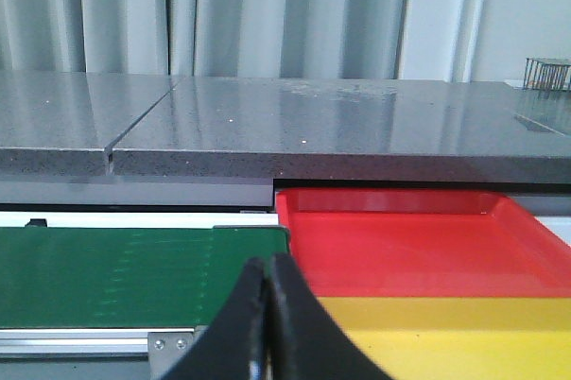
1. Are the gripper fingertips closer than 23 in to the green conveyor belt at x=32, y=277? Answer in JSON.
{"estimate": true}
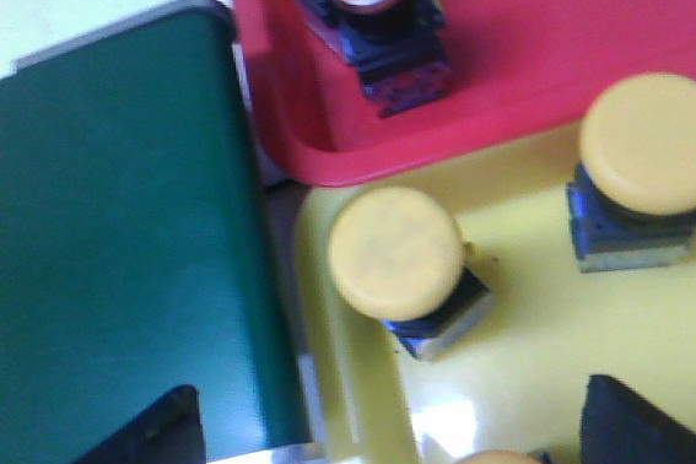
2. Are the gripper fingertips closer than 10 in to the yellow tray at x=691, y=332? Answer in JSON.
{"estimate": true}
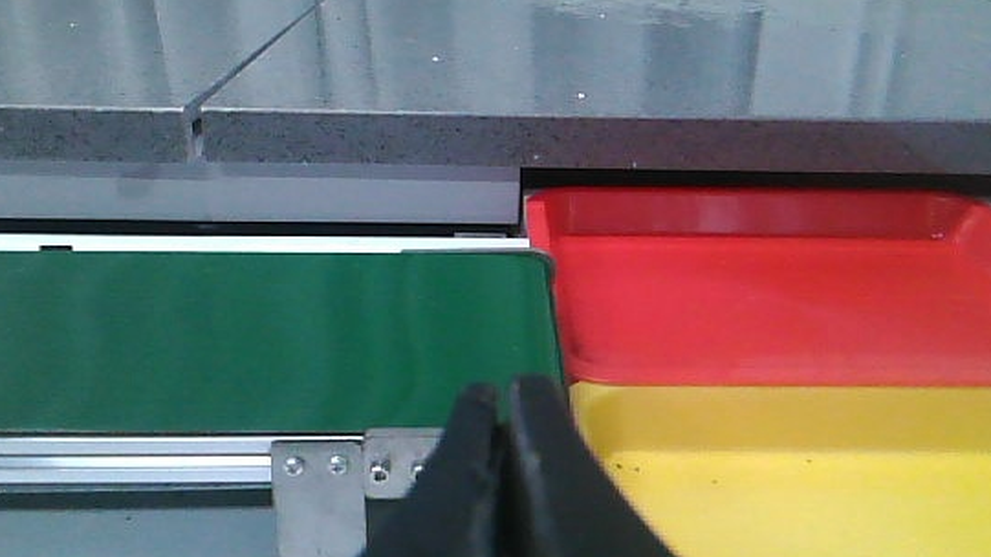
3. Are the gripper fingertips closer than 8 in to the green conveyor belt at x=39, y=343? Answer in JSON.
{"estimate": false}
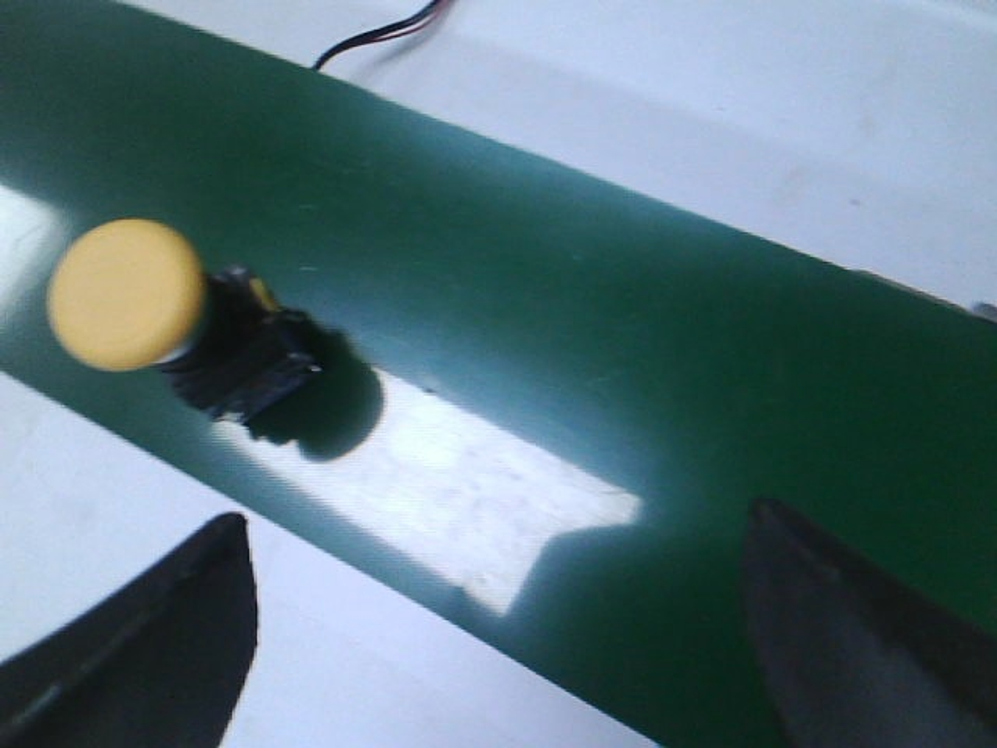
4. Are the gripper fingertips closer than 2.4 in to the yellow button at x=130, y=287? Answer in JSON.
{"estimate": false}
